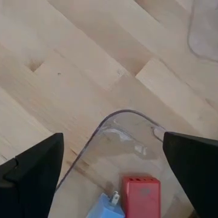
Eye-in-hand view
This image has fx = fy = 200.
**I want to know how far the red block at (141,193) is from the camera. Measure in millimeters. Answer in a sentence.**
The camera is separated from the red block at (141,193) by 253 mm.

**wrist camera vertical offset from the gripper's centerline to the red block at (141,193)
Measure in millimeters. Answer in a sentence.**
The vertical component of the red block at (141,193)'s offset from the gripper axis, in the wrist image, is 136 mm down.

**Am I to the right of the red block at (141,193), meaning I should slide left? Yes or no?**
No.

